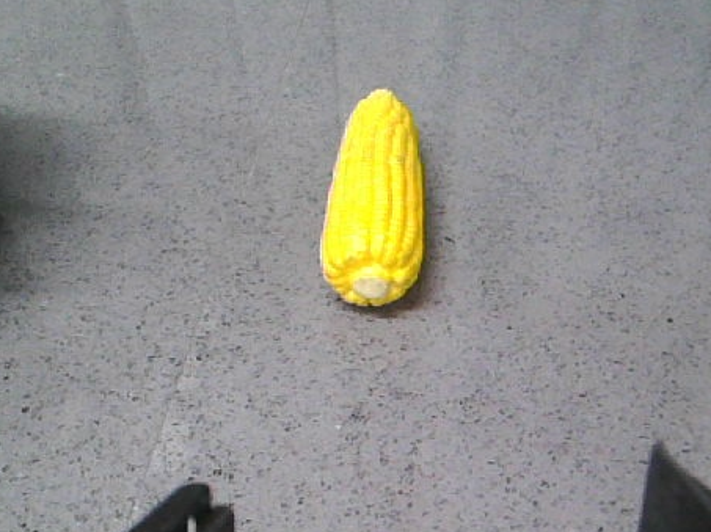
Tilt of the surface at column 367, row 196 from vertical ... 86°
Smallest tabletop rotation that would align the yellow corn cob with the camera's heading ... 7°
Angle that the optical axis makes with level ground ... 41°
